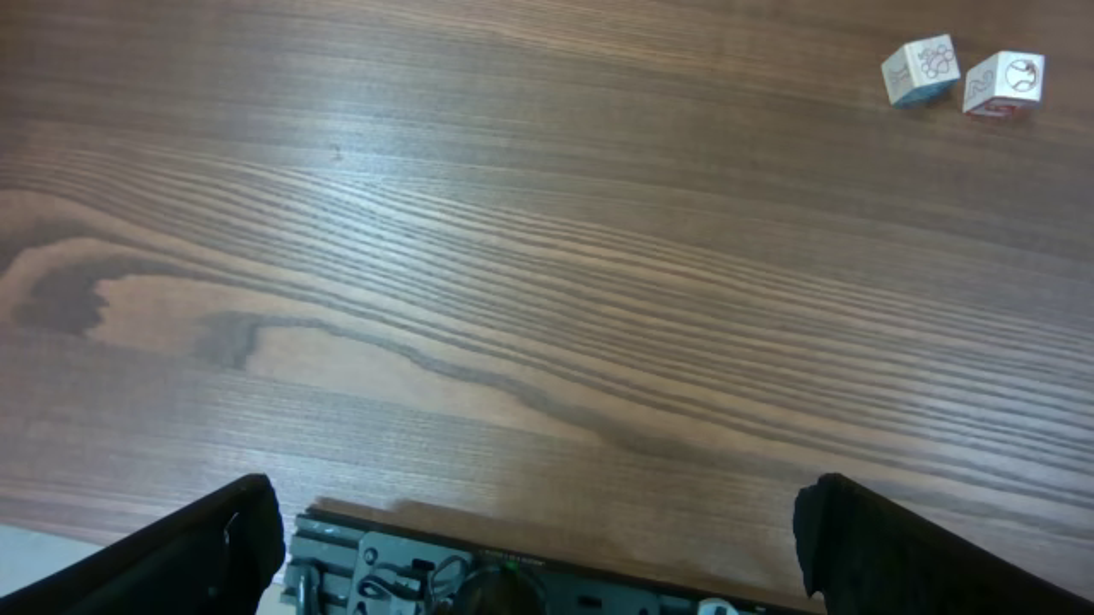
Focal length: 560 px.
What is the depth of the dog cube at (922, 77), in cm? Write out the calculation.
True size ≈ 3.7 cm
Endpoints: (912, 43), (928, 98)
Apparent size = √((928 - 912)² + (98 - 43)²) = 57 px
Depth = focal length × true size / apparent size = 560 × 3.7 / 57 = 36.4 cm
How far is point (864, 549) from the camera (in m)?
0.082
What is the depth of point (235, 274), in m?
0.401
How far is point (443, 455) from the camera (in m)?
0.388
